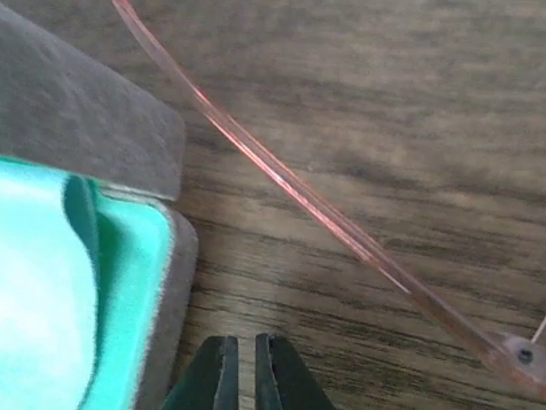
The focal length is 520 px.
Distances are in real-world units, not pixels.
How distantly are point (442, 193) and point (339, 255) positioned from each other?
25 mm

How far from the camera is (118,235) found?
0.119 meters

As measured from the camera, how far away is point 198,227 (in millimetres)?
121

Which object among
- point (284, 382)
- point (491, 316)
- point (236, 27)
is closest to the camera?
point (284, 382)

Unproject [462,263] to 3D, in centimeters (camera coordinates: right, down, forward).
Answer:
(3.7, 1.1, 10.6)

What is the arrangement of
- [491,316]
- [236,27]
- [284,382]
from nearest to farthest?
[284,382], [491,316], [236,27]

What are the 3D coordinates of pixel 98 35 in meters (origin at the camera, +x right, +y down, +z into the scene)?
(-0.049, -0.047, 0.140)

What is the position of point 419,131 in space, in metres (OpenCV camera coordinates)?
(0.031, -0.016, 0.113)

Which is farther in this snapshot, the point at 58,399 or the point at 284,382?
the point at 58,399

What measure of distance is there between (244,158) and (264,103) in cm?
1.4

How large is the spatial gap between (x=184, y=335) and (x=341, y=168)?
0.166ft

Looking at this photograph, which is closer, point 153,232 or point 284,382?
point 284,382

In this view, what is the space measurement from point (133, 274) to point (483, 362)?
74mm

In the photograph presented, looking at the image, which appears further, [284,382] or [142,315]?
[142,315]

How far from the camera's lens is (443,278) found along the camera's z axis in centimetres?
10.6

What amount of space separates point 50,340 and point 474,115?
106 mm

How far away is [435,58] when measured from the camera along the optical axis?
0.116 m

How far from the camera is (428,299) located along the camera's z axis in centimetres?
10.5

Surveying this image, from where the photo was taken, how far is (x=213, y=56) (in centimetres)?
13.0

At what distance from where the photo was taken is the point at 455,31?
0.116 metres

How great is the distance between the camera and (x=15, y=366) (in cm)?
11.9

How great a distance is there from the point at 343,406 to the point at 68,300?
63 millimetres

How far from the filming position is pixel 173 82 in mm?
131
